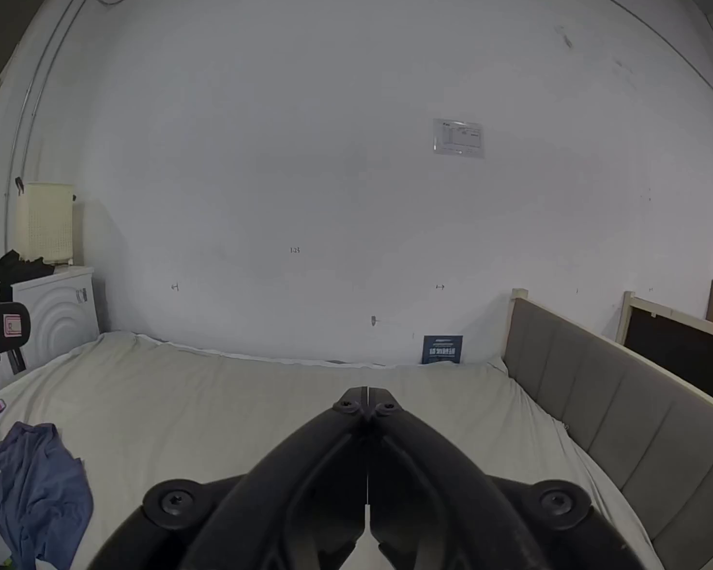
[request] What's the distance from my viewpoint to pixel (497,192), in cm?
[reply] 103.0
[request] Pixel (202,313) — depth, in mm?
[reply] 1190
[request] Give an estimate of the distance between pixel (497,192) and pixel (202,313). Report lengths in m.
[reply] 1.451
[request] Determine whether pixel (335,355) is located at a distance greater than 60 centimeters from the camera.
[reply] Yes.
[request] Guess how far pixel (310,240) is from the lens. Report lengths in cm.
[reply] 110.7
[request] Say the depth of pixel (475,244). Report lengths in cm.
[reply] 107.4
